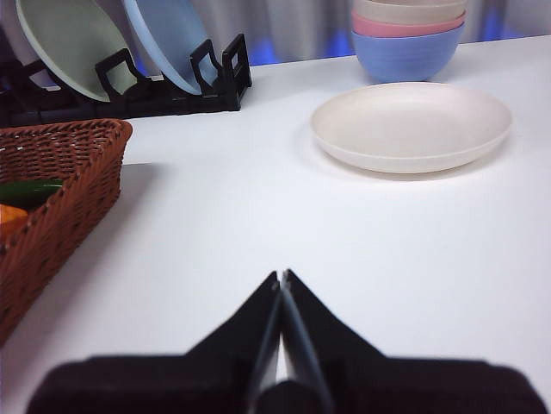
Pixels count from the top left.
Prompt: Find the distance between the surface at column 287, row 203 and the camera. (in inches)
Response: about 14 in

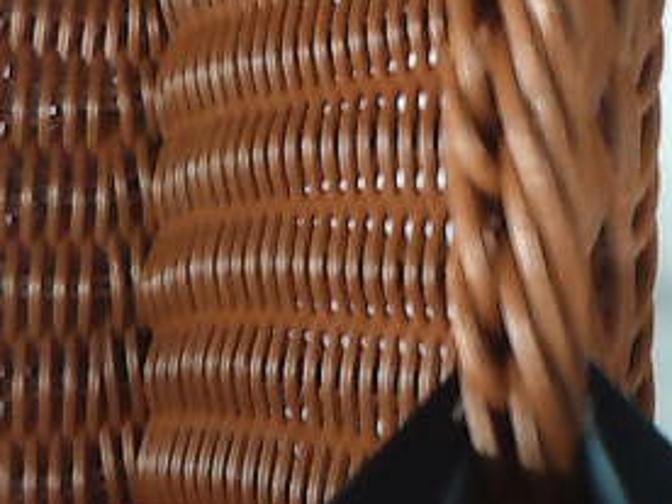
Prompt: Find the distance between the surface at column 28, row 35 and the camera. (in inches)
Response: about 10 in

